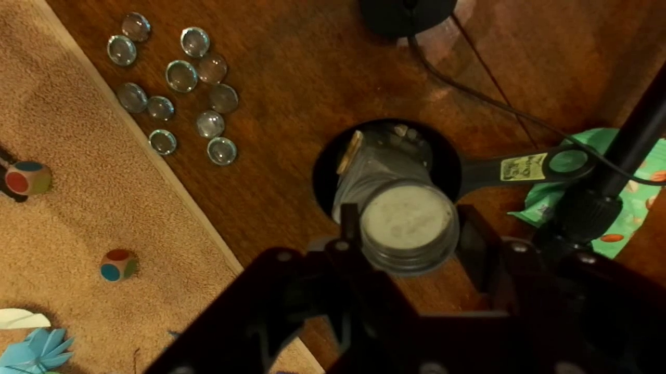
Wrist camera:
Prompt: Tell which is farther away: the grey lid at [408, 218] or the spot at [47, 309].
Response: spot at [47, 309]

Prompt: How far away from the viewer does the black bowl at [325, 173] sit? Measure in inches. Digits only.
Response: 9.7

Prompt: How much depth separates the black pole at [632, 135] from the green packet at [640, 208]? Measure in inches. Digits only.
Response: 1.6

